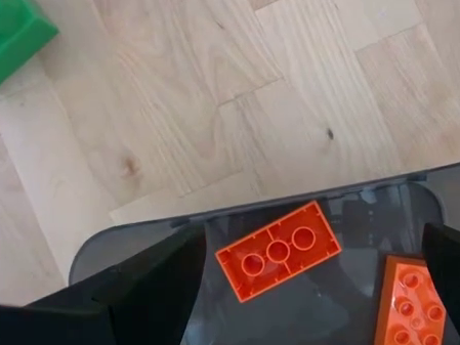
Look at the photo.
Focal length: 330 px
In image coordinates, the green block near x=3, y=30 lies on the following side of the gripper: left.
In camera directions, the green block near x=3, y=30 must be moved to the orange block near x=294, y=244 by 16.8 centimeters right, 12.1 centimeters down and 1.5 centimeters back.
